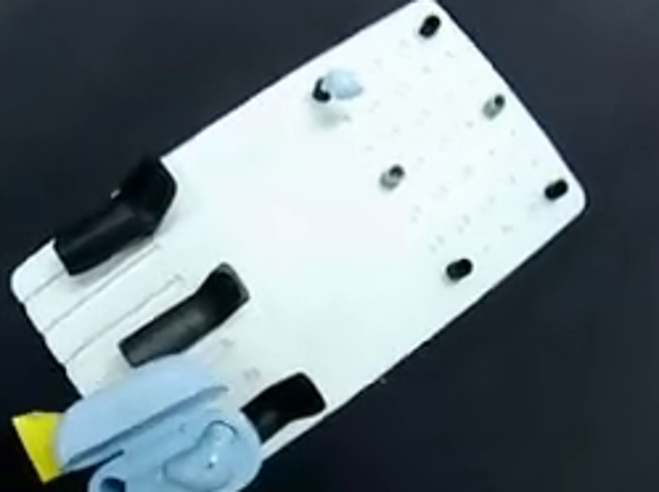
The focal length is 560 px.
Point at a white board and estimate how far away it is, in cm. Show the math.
Position in the image: (342, 255)
Edge pixels: (212, 128), (391, 368)
Apparent span = √((391 − 212)² + (368 − 128)²) = 299 px
Actual span ≈ 15.8 cm
Depth = focal length × actual span / apparent span = 560 × 15.8 / 299 = 29.6 cm
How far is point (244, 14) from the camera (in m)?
0.29
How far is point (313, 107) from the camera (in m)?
0.29
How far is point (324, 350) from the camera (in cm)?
28.3
